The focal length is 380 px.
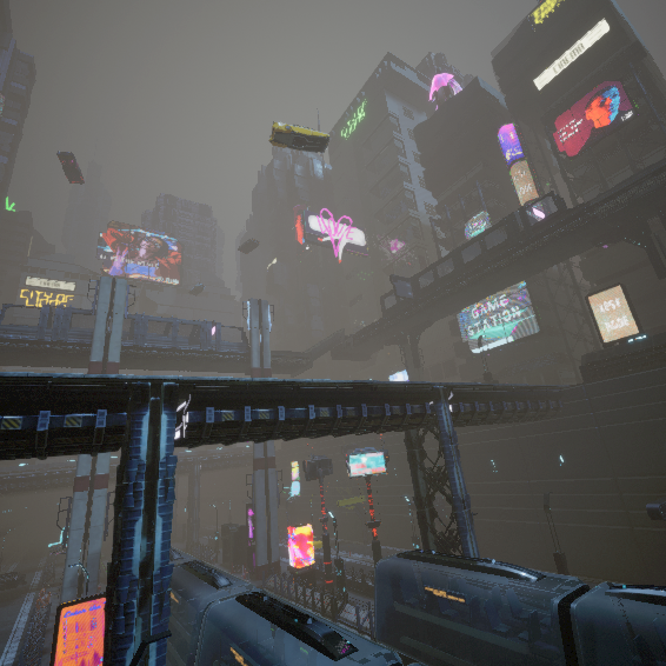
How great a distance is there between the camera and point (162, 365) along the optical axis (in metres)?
39.2

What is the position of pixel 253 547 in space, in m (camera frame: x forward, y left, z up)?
(37.13, 7.53, -20.54)

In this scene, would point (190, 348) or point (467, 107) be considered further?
point (467, 107)

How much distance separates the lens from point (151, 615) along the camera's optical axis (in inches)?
424

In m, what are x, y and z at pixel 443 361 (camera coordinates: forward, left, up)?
(55.27, -16.39, -4.21)

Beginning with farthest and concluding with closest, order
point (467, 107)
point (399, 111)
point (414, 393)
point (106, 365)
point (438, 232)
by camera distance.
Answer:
point (399, 111), point (438, 232), point (467, 107), point (106, 365), point (414, 393)

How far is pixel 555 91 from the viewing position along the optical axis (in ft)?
133

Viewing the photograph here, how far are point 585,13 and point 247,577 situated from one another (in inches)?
2580

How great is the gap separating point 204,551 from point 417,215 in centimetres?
5858

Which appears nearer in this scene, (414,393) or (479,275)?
(414,393)

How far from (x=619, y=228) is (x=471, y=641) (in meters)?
28.7

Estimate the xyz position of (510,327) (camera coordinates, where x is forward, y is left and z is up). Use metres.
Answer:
(41.54, -20.00, 0.64)

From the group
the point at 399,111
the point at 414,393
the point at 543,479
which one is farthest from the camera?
the point at 399,111

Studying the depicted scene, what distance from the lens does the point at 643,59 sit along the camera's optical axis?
118 ft

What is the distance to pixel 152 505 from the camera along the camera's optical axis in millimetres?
13865

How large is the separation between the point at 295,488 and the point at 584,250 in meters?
47.5

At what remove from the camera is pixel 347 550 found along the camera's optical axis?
4123 cm

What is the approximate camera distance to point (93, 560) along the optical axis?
94.0 ft

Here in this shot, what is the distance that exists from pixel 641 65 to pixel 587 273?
67.8 ft

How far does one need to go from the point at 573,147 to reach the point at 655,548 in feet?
113

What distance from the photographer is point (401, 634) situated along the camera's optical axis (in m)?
16.0

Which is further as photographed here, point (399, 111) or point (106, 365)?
point (399, 111)

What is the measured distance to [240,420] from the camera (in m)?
14.0
